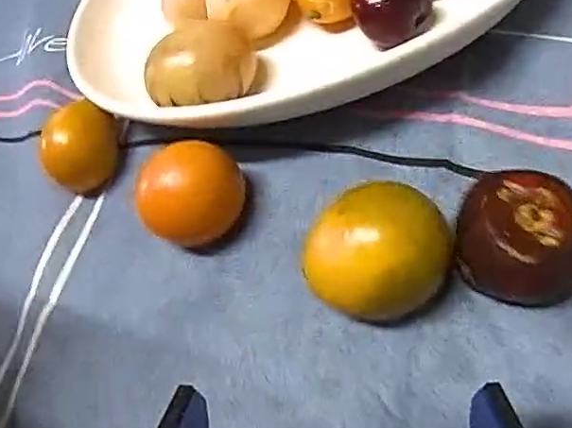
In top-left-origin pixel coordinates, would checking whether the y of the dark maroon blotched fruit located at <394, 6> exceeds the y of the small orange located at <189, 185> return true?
no
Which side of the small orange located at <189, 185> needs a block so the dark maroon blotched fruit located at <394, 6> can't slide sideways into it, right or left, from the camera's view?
right
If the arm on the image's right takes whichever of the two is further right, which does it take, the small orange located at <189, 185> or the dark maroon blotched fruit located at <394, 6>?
the dark maroon blotched fruit
